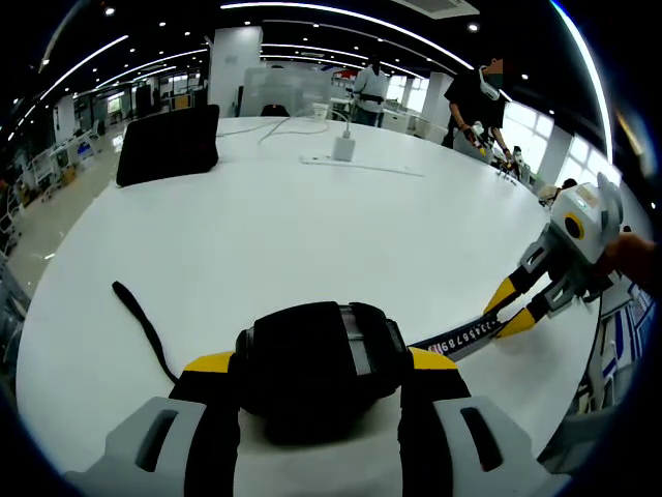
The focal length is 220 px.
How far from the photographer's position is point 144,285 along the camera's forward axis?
0.549ft

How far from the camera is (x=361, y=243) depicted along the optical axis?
261 millimetres

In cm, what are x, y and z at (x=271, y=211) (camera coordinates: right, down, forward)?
(-7.2, -5.5, 28.3)

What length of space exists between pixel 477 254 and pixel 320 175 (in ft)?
1.011

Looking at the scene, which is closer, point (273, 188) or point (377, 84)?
point (273, 188)

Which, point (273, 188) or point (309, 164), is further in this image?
point (309, 164)

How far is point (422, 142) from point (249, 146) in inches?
35.48

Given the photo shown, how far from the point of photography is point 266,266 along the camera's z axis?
0.702 feet

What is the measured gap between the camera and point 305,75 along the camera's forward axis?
834 millimetres

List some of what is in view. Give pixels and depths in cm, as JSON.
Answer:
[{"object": "case", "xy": [316, 357], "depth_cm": 7.3}]

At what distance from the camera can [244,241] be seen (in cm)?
23.4

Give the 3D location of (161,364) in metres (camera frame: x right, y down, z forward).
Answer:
(-0.123, 0.084, 0.114)

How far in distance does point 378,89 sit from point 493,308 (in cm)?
299.4

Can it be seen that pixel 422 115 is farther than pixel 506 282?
Yes

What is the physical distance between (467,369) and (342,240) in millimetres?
199

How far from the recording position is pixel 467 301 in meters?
0.215

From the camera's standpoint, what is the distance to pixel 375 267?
0.235 metres

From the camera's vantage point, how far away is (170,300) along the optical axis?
0.164 m
